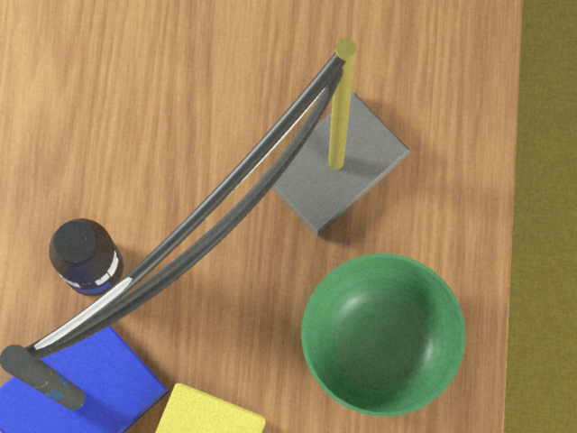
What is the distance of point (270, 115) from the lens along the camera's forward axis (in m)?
1.225

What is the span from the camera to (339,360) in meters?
1.177

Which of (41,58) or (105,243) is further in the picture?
(41,58)

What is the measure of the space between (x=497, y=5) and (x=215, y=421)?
0.400 metres

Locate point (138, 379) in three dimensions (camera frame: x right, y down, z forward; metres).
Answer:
(-0.113, 0.122, 1.168)

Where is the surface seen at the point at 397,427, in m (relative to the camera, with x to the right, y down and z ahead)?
(0.082, 0.159, 1.173)

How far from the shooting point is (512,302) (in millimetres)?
2011

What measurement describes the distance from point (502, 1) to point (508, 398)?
85.2cm

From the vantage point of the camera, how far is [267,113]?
122.5 centimetres

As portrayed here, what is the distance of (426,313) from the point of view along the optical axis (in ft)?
3.868

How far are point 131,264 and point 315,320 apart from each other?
15.2cm

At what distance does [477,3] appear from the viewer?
48.94 inches

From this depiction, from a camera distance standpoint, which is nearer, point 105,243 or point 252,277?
point 105,243

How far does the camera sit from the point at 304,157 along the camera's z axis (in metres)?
1.202

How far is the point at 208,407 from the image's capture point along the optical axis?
3.758 ft

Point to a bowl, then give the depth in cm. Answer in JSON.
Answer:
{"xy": [383, 335], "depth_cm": 118.4}

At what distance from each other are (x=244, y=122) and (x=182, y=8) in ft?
0.350
